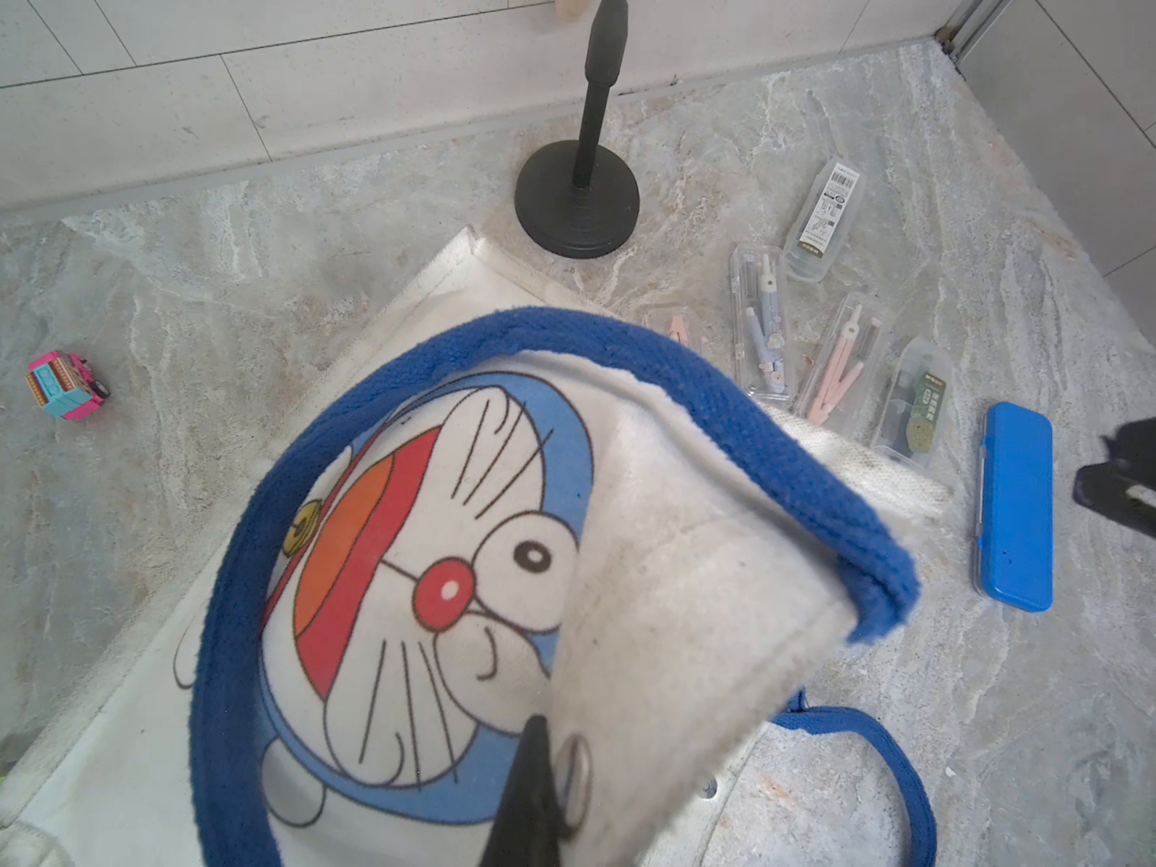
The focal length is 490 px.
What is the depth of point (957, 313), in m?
0.445
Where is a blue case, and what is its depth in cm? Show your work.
Position in the image: (1016, 459)
Edge pixels: (1015, 405), (1015, 606)
Apparent span = 606 - 405 = 201 px
Real span ~ 15.6 cm
Depth = focal length * real span / apparent span = 490 * 15.6 / 201 = 38.0 cm
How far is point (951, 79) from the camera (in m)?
0.537
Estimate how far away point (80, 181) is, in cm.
40.3
